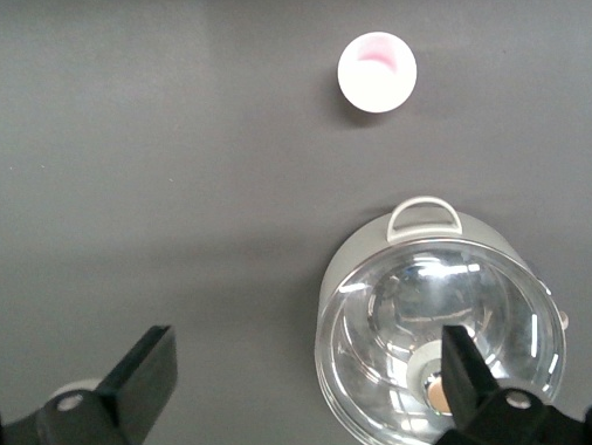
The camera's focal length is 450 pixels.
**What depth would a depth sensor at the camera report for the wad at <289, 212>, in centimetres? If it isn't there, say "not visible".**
not visible

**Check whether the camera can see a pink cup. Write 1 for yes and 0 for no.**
1

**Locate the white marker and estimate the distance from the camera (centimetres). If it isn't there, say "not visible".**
not visible

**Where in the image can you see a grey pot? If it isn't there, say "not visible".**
<403, 303>

